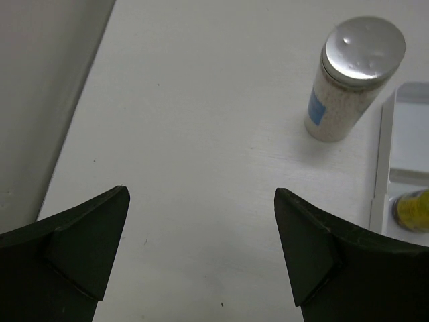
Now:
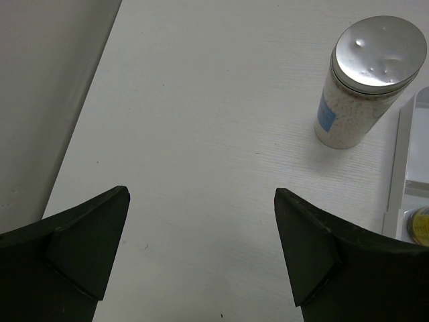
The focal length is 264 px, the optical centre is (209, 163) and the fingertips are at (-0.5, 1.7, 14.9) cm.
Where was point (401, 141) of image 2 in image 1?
[384, 133]
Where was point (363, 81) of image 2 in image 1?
[350, 75]
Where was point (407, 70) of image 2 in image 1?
[389, 64]
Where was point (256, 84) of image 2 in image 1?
[248, 82]
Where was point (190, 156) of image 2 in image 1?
[185, 153]
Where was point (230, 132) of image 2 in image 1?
[225, 128]
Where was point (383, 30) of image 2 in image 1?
[367, 29]
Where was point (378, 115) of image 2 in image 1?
[364, 107]
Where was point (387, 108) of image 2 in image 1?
[372, 101]
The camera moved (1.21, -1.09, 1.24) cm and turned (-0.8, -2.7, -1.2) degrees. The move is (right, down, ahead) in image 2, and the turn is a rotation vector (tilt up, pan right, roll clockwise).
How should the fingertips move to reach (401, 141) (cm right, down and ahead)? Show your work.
Same point in image 1: (384, 133)
Lens distortion: small
Without the rotation = (384, 133) rotated by (0.8, 2.7, 1.2) degrees = (403, 132)
Disparity in y = 132 - 141 = -9 px, too small to triangulate
Estimated depth ≈ 28.4 cm
Right of the camera ≈ 20.9 cm
Down from the camera ≈ -2.4 cm
From the fingertips = (right, down, depth) - fingertips = (20.9, -2.4, 28.4) - (-0.5, 1.7, 14.9) = (21.4, -4.1, 13.5) cm
If I closed now, would that point be between the fingertips? no
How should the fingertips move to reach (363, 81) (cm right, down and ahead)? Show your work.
Same point in image 1: (350, 75)
Lens distortion: small
Without the rotation = (350, 75) rotated by (0.8, 2.7, 1.2) degrees = (369, 72)
Disparity in y = 72 - 81 = -9 px, too small to triangulate
Estimated depth ≈ 18.2 cm
Right of the camera = (x - centre x) * depth / focal length = (363 - 209) * 18.2 / 264 = 10.6 cm
Down from the camera = (y - centre y) * depth / focal length = (81 - 163) * 18.2 / 264 = -5.7 cm
From the fingertips = (right, down, depth) - fingertips = (10.6, -5.7, 18.2) - (-0.5, 1.7, 14.9) = (11.1, -7.4, 3.3) cm
If I closed now, would that point be between the fingertips? no
